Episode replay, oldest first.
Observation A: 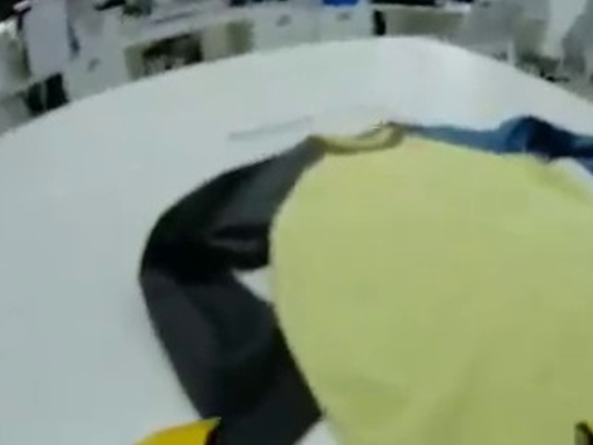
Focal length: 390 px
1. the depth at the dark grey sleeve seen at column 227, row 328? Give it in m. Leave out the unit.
0.251
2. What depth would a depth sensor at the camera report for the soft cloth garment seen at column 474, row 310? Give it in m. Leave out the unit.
0.242
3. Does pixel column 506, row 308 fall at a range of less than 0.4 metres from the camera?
Yes
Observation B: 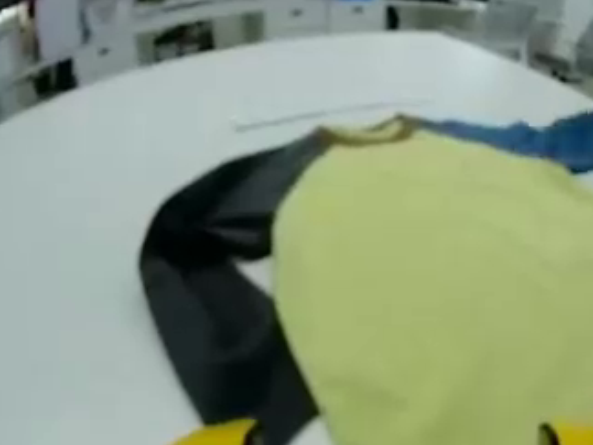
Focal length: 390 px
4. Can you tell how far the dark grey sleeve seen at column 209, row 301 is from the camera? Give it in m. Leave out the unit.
0.261
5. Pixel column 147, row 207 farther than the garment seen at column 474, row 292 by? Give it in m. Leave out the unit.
0.137
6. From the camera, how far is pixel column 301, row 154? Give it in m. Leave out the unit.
0.425
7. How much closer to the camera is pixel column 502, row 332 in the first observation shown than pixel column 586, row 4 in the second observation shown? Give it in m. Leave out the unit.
2.589
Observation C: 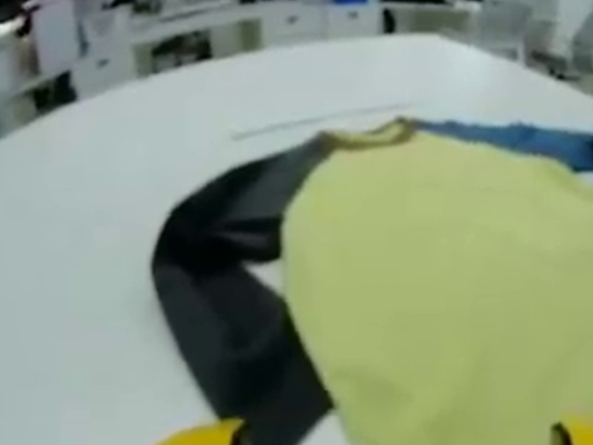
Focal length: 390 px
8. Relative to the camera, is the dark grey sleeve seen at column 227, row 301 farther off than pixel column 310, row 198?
No
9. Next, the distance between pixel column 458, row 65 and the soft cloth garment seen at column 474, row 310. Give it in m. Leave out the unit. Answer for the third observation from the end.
0.787
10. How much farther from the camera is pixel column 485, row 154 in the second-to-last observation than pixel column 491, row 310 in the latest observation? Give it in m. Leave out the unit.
0.170
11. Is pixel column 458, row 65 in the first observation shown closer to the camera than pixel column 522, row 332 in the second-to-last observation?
No
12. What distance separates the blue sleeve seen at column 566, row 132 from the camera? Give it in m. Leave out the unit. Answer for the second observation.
0.425
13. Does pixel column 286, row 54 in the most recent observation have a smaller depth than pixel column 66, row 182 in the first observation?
No
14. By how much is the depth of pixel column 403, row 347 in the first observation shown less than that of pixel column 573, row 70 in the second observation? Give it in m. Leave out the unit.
2.398
